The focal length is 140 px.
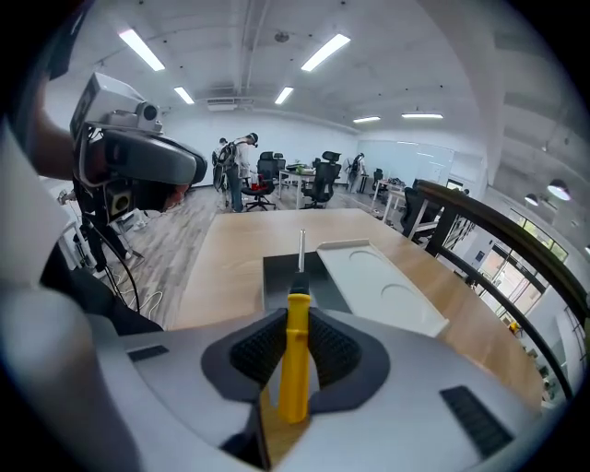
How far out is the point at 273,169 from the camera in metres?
2.662

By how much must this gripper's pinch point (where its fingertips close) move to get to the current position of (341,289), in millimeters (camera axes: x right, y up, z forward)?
(82, -27, 108)

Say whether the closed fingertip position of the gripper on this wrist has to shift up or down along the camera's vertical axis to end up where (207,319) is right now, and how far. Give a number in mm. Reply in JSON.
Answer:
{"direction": "down", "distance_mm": 90}

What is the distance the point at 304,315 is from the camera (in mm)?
109

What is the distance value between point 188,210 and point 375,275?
11.638ft

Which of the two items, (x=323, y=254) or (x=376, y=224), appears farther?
(x=376, y=224)

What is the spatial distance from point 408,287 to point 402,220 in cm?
208.3

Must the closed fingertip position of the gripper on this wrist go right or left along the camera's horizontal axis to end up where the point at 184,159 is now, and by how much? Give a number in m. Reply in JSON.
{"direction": "left", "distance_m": 0.078}

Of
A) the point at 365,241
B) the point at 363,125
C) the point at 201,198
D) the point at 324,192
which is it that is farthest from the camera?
the point at 363,125

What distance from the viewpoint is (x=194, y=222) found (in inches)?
84.78

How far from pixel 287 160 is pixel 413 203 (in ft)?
15.420

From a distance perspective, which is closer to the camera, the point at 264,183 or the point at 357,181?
the point at 264,183

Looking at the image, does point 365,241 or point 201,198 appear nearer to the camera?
point 365,241

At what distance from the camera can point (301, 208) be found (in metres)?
2.938

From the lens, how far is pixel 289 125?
14.060 feet

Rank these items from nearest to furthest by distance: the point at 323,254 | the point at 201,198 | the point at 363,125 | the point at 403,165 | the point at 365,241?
the point at 323,254 < the point at 365,241 < the point at 201,198 < the point at 403,165 < the point at 363,125

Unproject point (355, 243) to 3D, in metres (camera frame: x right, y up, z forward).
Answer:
(0.140, -0.007, 0.313)

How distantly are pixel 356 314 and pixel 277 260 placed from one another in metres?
0.183

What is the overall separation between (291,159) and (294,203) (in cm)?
274.6

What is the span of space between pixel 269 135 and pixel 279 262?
559.4cm

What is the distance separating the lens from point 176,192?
11.9 centimetres

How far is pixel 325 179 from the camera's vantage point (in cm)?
225.1

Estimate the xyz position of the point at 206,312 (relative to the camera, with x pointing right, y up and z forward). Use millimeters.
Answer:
(-168, -135, 221)

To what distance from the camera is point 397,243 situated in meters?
0.487

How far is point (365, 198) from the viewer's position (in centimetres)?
467.0

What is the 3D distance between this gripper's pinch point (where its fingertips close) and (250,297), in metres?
0.189

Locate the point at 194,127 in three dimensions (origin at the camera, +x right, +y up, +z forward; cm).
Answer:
(-331.8, 373.3, 320.8)
